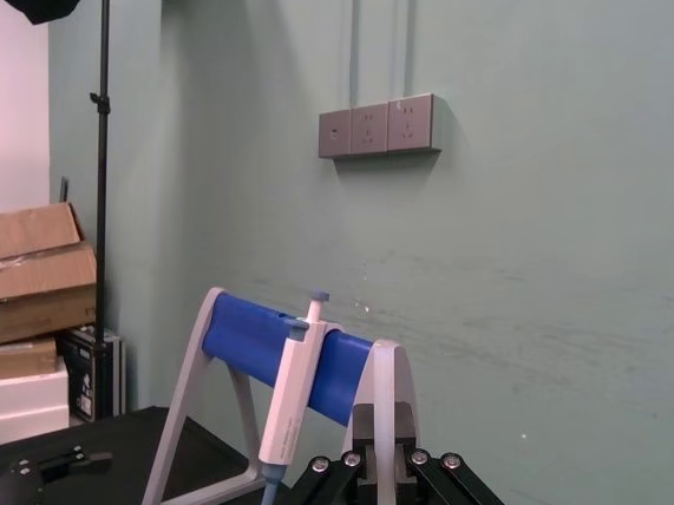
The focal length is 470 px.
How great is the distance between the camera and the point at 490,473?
71.1cm

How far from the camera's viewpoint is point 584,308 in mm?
610

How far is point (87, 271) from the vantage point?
66.50 inches

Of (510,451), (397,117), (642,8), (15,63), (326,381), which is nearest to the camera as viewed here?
(326,381)

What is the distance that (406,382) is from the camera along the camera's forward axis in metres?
0.368

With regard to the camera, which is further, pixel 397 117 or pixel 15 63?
pixel 15 63

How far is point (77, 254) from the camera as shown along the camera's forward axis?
1.684m

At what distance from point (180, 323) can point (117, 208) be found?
1.945ft

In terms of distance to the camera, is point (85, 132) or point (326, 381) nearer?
point (326, 381)

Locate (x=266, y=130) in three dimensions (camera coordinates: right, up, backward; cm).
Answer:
(-16.4, 28.5, -108.7)

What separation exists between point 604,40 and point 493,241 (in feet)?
0.995

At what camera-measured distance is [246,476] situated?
0.627 metres

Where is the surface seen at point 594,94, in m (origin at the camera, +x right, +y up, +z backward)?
(0.339, 0.208, -0.595)

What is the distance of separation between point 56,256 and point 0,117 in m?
1.082

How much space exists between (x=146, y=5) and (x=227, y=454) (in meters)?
1.447

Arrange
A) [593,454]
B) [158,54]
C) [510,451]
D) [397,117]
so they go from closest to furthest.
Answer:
1. [593,454]
2. [510,451]
3. [397,117]
4. [158,54]

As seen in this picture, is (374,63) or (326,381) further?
(374,63)

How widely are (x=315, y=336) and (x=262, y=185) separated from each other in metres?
0.761

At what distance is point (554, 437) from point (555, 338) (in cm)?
14.1

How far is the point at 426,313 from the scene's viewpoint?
78.9 cm

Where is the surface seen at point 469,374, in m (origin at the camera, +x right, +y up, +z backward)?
(0.211, -0.195, -0.735)

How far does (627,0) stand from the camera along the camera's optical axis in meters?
0.567

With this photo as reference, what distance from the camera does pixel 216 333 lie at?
0.538 m
